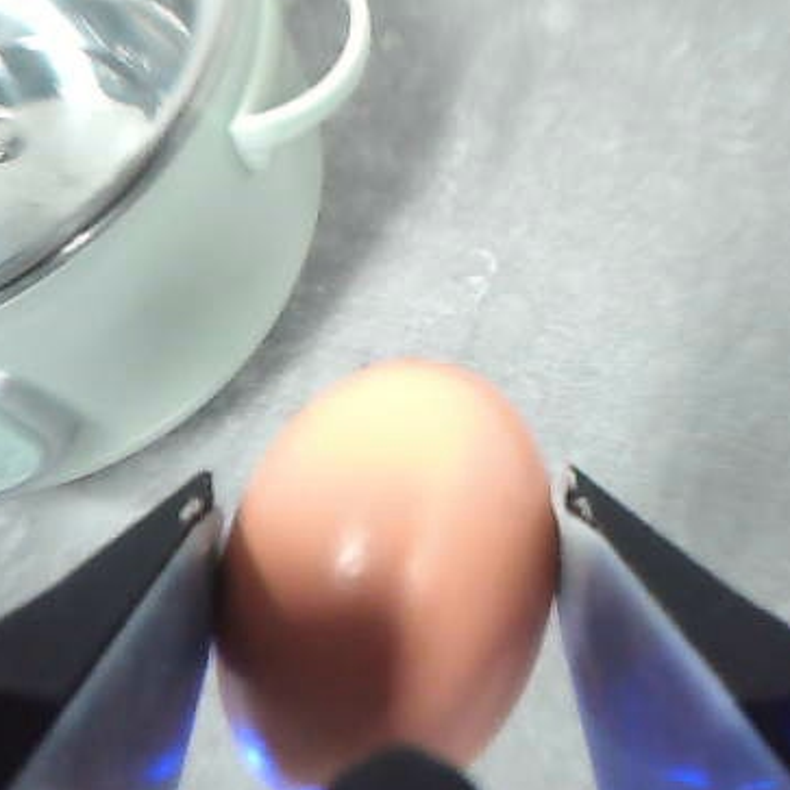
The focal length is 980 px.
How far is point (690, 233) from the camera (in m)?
0.392
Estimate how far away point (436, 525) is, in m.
0.108
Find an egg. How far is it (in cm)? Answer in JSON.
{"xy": [392, 560], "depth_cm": 10.6}
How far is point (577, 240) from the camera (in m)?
0.396
